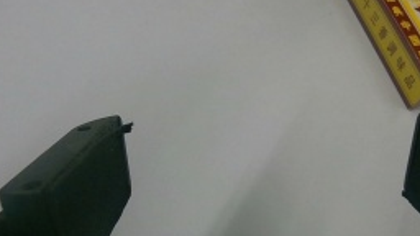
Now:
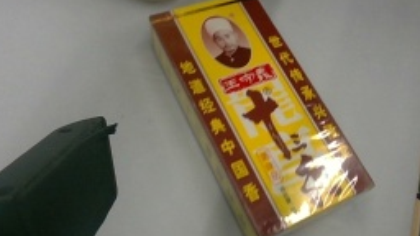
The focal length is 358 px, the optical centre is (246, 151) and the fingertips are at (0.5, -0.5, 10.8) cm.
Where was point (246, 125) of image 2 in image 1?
[418, 15]
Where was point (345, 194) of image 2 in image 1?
out of view
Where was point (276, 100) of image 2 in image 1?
out of view
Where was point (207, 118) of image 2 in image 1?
[390, 5]
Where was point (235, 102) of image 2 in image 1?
out of view
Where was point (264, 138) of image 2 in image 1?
out of view
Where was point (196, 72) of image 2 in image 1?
out of view
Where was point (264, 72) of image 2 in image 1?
out of view
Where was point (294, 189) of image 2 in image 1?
out of view
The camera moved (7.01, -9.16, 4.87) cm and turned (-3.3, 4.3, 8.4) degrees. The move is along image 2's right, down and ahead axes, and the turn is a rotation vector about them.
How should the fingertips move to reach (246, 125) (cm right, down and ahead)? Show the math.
Match in image 1: (418, 15)
Lens distortion: small
Without the rotation = (418, 15) rotated by (3.3, -4.3, -8.4) degrees = (367, -26)
Parallax in y = -26 - 125 = -151 px
Pixels from centre = -26 - 151 = -177 px
Depth = (focal length · move down - pixels from centre · move ahead) / parallax = (358 · (-9.16) - (-177) · 4.87) / (-151) = (-3279.28 - (-861.99)) / (-151) = -2417.29 / (-151) = 16.0 cm
Right of the camera = (x - centre x) · depth / focal length = (246 - 246) · 16.0 / 358 = 0.0 cm
Down from the camera = (y - centre y) · depth / focal length = (125 - 151) · 16.0 / 358 = -1.2 cm
Offset = (right, down, depth) - fingertips = (0.0, -1.2, 16.0) - (0.5, -0.5, 10.8) = (-0.5, -0.7, 5.2) cm
Would the fingertips close on that exact spot? no
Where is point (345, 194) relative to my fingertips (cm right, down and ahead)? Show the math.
Match in image 1: out of view, so can't triangulate
Depth by eye ≈ 15.3 cm
Right of the camera = (x - centre x) · depth / focal length = (345 - 246) · 15.3 / 358 = 4.2 cm
Down from the camera = (y - centre y) · depth / focal length = (194 - 151) · 15.3 / 358 = 1.8 cm
Offset = (right, down, depth) - fingertips = (4.2, 1.8, 15.3) - (0.5, -0.5, 10.8) = (3.7, 2.3, 4.5) cm
Would the fingertips close on that exact spot? no
